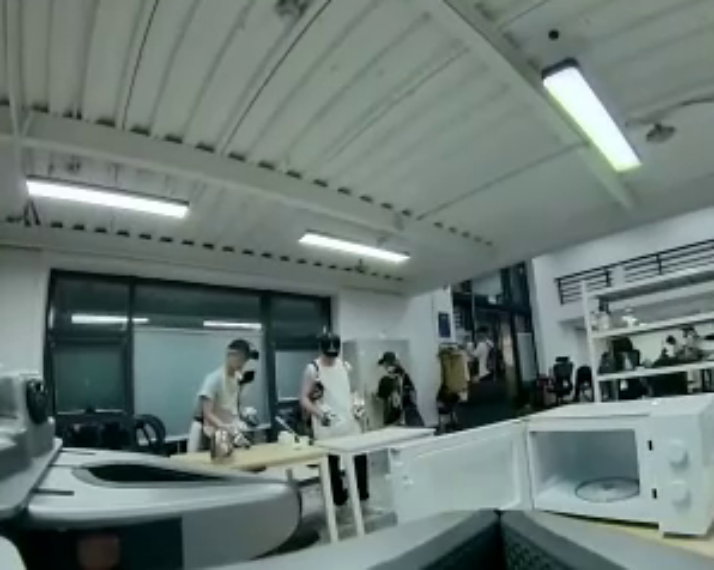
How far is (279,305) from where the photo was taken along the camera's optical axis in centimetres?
495.5

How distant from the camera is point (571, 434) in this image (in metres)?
0.87

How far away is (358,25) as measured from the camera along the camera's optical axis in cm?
178.4

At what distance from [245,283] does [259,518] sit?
4776 mm

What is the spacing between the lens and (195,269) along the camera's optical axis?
432.0 centimetres

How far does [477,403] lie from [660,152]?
2.65m

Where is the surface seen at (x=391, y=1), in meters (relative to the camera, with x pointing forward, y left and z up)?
(1.626, -0.063, 1.393)

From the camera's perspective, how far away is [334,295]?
16.937ft

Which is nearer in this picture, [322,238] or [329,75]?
[329,75]

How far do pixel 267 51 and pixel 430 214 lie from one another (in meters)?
2.29

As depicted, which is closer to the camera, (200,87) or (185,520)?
(185,520)

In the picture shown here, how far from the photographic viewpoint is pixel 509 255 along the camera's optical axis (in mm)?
4330

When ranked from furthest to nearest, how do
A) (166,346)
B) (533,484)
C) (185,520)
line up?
(166,346) → (533,484) → (185,520)

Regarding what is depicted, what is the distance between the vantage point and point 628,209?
3.06 meters

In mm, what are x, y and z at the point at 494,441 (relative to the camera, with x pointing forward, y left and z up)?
(744, -298, -364)

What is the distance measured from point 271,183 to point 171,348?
2333mm

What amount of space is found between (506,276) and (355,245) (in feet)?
8.19

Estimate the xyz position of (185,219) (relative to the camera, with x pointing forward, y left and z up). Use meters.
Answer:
(3.807, 1.725, 0.660)

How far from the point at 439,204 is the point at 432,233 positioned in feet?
1.52

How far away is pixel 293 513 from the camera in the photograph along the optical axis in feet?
0.47

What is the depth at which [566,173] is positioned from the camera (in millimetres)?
2829

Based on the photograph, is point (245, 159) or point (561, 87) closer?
point (561, 87)

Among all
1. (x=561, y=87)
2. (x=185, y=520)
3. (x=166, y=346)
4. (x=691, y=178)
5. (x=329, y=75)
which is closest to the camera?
(x=185, y=520)
